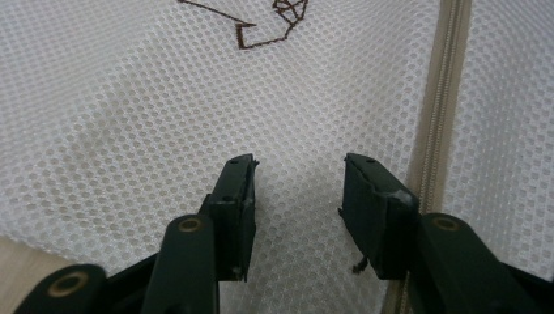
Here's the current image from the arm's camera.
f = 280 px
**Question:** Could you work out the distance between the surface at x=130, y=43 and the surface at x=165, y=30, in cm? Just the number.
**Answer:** 2.0

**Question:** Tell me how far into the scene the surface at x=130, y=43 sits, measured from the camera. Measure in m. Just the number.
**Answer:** 0.151

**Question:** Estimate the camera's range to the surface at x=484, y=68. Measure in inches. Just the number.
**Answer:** 5.5

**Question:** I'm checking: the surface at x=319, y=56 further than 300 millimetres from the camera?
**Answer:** no

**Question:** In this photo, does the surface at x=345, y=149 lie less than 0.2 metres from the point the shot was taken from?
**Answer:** yes

